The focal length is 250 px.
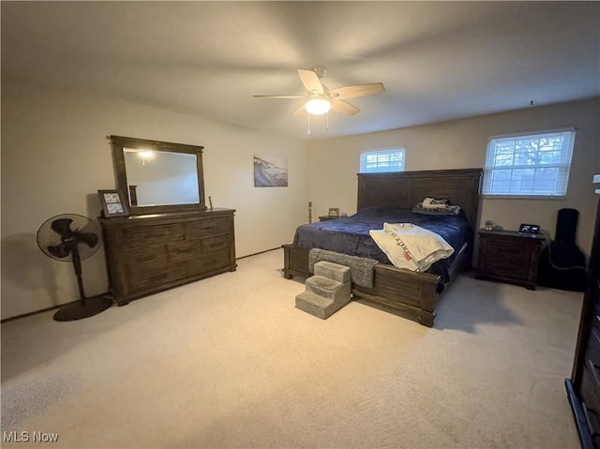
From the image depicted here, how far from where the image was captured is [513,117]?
11.5 ft

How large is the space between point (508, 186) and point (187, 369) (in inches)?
183

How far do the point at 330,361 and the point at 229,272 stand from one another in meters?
2.40

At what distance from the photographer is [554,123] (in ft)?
10.6

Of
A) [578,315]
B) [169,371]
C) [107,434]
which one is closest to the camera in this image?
[107,434]

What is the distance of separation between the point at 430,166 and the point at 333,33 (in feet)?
10.7

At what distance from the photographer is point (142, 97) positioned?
116 inches

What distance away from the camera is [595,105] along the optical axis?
9.83 ft

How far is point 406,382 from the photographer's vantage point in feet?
5.55

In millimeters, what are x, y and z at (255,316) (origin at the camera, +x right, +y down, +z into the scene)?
(-465, 960, 2568)

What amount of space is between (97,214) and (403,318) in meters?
3.71

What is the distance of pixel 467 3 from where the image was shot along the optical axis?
4.72 feet

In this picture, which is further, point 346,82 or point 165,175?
point 165,175

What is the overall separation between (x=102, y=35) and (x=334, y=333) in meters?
2.92

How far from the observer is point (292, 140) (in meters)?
5.38

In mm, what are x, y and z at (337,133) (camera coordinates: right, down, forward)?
(763, -1827, 4938)

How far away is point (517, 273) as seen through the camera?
324cm

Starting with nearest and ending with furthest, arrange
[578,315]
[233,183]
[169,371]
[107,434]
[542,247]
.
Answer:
[107,434] < [169,371] < [578,315] < [542,247] < [233,183]

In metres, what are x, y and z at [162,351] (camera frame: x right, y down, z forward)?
(-1.13, 1.05, 2.02)

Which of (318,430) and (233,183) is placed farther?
(233,183)

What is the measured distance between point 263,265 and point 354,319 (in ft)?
6.86

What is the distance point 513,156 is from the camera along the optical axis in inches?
141

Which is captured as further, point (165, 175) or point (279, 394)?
point (165, 175)
